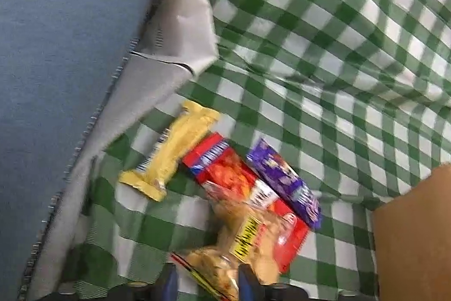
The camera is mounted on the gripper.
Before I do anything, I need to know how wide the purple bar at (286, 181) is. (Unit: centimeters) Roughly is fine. Roughly 3 cm
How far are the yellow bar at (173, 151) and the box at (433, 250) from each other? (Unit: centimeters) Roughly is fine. Roughly 28 cm
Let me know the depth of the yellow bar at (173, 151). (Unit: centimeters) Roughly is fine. Roughly 29 cm
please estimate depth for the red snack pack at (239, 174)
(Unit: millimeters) Roughly 313 mm
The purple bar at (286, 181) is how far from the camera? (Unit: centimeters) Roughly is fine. Roughly 30 cm
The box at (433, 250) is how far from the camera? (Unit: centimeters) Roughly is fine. Roughly 26 cm
